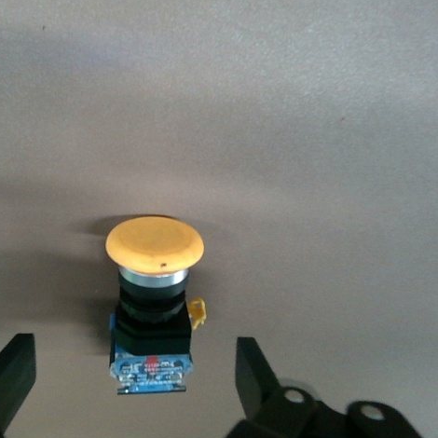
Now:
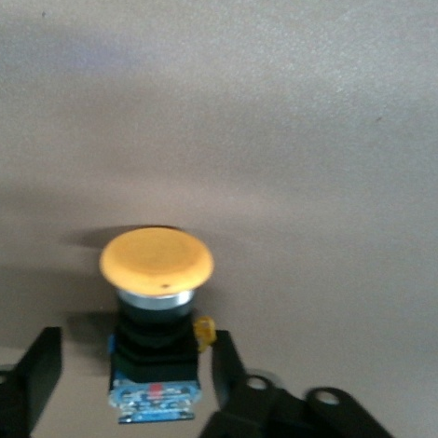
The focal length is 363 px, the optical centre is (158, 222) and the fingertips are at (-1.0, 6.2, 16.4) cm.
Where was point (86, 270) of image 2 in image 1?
[84, 256]
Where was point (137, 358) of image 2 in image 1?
[135, 333]
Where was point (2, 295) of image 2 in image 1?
[6, 280]
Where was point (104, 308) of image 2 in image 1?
[101, 294]
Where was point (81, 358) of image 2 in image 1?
[83, 338]
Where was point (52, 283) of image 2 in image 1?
[54, 269]
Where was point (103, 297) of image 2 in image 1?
[100, 283]
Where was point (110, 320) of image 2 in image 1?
[109, 302]
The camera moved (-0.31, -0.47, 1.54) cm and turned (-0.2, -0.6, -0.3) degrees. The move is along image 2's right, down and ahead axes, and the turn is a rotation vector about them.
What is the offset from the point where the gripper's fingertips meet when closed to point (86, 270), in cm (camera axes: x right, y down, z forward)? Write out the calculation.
Match in image 1: (84, 256)
Lens distortion: small
With the camera's turn undone = (84, 256) rotated by (0.2, 0.6, 0.3) degrees = (88, 254)
Shift in y = 254 - 270 = -16 px
Pixels from centre = 254 - 222 = 32 px
Depth = (focal length * move down - pixels from centre * move ahead) / shift = (363 * (-0.47) - 32 * 1.54) / (-16) = (-170.61 - 49.28) / (-16) = -219.89 / (-16) = 13.7 cm
Right of the camera = (x - centre x) * depth / focal length = (86 - 158) * 13.7 / 363 = -2.7 cm
Down from the camera = (y - centre y) * depth / focal length = (270 - 222) * 13.7 / 363 = 1.8 cm
From the fingertips = (right, down, depth) - fingertips = (-2.7, 1.8, 13.7) - (-1.0, 6.2, 16.4) = (-1.7, -4.4, -2.7) cm
Would the fingertips close on that exact spot? no
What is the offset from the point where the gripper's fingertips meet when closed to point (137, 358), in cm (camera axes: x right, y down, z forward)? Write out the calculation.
Match in image 1: (135, 333)
Lens distortion: small
With the camera's turn undone = (135, 333) rotated by (0.2, 0.6, 0.3) degrees = (138, 331)
Shift in y = 331 - 358 = -27 px
Pixels from centre = 331 - 222 = 109 px
Depth = (focal length * move down - pixels from centre * move ahead) / shift = (363 * (-0.47) - 109 * 1.54) / (-27) = (-170.61 - 167.86) / (-27) = -338.47 / (-27) = 12.5 cm
Right of the camera = (x - centre x) * depth / focal length = (137 - 158) * 12.5 / 363 = -0.7 cm
Down from the camera = (y - centre y) * depth / focal length = (358 - 222) * 12.5 / 363 = 4.7 cm
From the fingertips = (right, down, depth) - fingertips = (-0.7, 4.7, 12.5) - (-1.0, 6.2, 16.4) = (0.3, -1.5, -3.9) cm
Would the fingertips close on that exact spot? maybe
